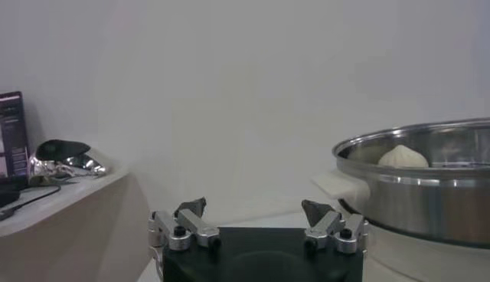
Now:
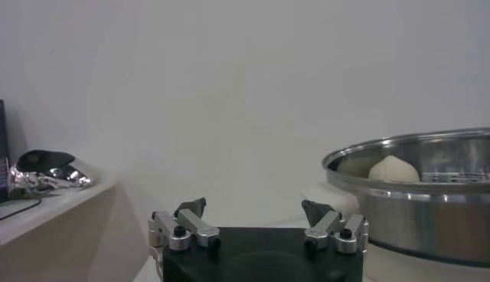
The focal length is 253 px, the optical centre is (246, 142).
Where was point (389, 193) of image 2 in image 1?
[399, 179]
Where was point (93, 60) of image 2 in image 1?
[105, 52]
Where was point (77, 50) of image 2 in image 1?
[90, 42]
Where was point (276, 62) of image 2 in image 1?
[285, 53]
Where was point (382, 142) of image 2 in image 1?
[392, 132]
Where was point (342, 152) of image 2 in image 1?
[352, 142]
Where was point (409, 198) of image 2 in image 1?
[419, 184]
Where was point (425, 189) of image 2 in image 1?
[435, 175]
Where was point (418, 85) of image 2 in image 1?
[429, 76]
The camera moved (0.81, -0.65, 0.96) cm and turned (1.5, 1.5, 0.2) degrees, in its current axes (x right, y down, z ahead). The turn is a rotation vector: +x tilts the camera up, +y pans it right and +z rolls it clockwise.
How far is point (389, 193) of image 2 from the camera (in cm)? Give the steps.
In image 1: (399, 179)
Lens distortion: small
With the camera's turn undone = (399, 179) rotated by (-1.5, -1.5, -0.2) degrees = (391, 185)
Disparity in y = 185 - 193 = -8 px, too small to triangulate
Estimated depth ~ 23.7 cm
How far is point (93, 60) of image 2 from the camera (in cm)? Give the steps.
In image 1: (105, 52)
Lens distortion: small
With the camera's turn undone = (105, 52) rotated by (-1.5, -1.5, -0.2) degrees = (97, 59)
Disparity in x = 97 - 93 = 4 px, too small to triangulate
Estimated depth ~ 63.1 cm
